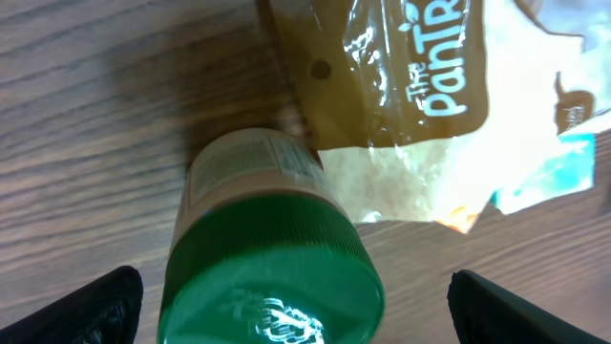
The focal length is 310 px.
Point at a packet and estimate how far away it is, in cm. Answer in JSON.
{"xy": [425, 75], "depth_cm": 10.7}
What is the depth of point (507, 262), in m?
0.243
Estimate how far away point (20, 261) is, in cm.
15.2
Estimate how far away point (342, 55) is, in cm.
10.7
